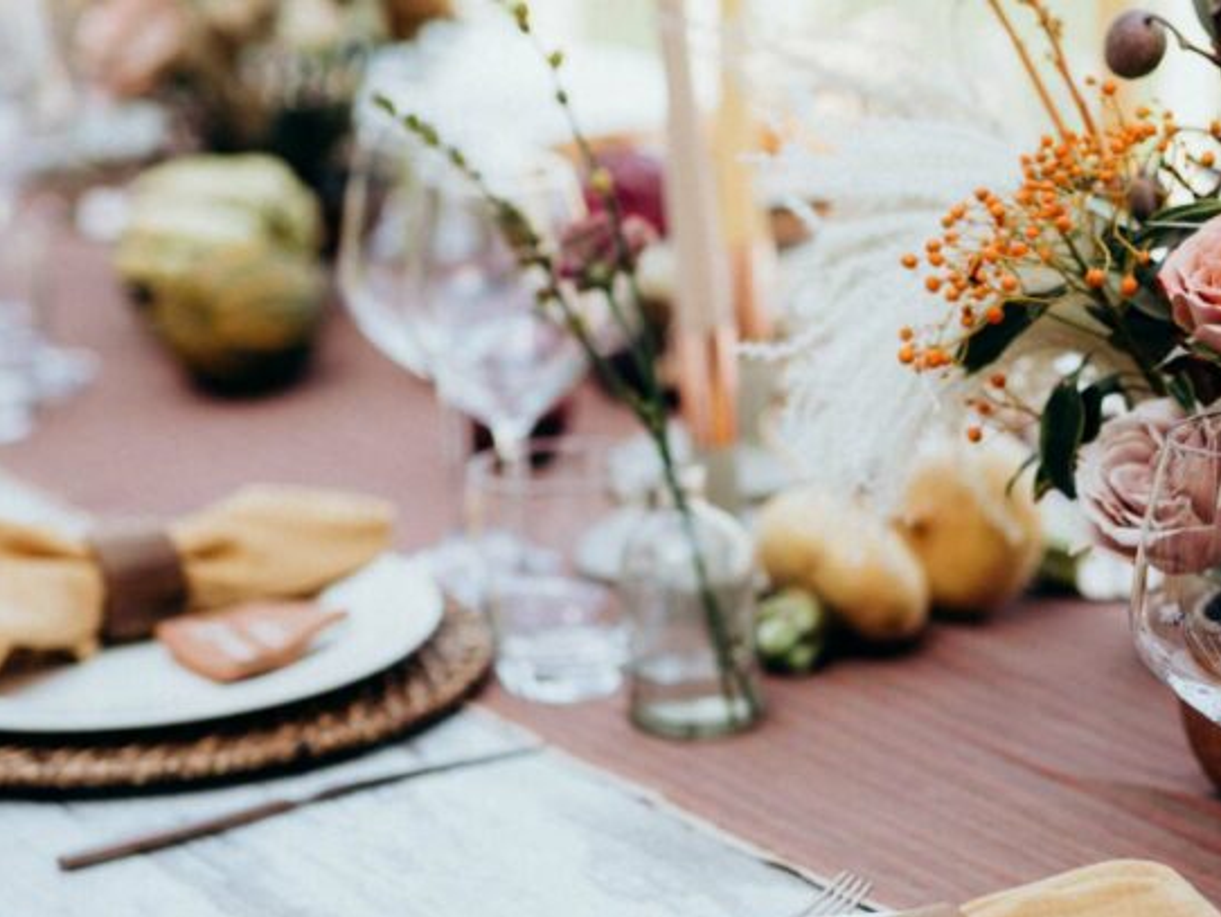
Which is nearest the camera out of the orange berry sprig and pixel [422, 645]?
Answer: The orange berry sprig.
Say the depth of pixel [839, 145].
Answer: About 1.86 m.
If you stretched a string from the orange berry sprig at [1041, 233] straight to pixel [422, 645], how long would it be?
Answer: About 0.47 m.
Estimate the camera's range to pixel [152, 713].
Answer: About 1.94 m.
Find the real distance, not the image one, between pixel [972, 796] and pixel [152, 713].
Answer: About 0.38 m.
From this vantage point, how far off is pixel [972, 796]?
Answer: About 1.88 m.
